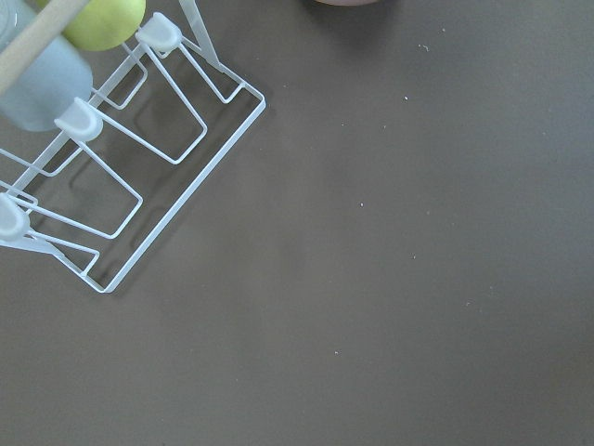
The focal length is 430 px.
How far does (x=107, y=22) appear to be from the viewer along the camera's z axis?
0.307m

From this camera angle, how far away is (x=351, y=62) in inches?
16.30

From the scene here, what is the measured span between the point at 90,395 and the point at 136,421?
47mm

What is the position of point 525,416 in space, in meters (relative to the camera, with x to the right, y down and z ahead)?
(0.192, 0.161, 0.361)

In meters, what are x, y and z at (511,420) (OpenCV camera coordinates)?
(0.180, 0.164, 0.361)

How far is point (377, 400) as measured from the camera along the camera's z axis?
366mm

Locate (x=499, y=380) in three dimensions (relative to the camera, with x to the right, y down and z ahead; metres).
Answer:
(0.172, 0.132, 0.366)

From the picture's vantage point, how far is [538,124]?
1.313 feet

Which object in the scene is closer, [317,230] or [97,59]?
[317,230]

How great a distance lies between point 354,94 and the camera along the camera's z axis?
409 mm

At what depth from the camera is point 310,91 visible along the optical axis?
0.410 metres

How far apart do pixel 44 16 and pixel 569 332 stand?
444 mm

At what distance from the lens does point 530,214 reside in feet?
1.272

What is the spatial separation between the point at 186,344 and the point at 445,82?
33.8cm

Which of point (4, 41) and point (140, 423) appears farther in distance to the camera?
point (140, 423)

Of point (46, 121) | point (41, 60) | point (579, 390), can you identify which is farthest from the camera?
point (579, 390)

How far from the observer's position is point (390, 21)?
42.0 centimetres

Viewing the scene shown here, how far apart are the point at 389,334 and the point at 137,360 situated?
0.220m

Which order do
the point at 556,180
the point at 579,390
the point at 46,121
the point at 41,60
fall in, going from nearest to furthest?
the point at 41,60
the point at 46,121
the point at 579,390
the point at 556,180

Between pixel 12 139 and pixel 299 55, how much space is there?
0.285m

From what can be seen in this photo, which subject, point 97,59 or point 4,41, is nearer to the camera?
point 4,41

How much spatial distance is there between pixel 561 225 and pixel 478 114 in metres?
0.124

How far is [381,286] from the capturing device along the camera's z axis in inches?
14.99
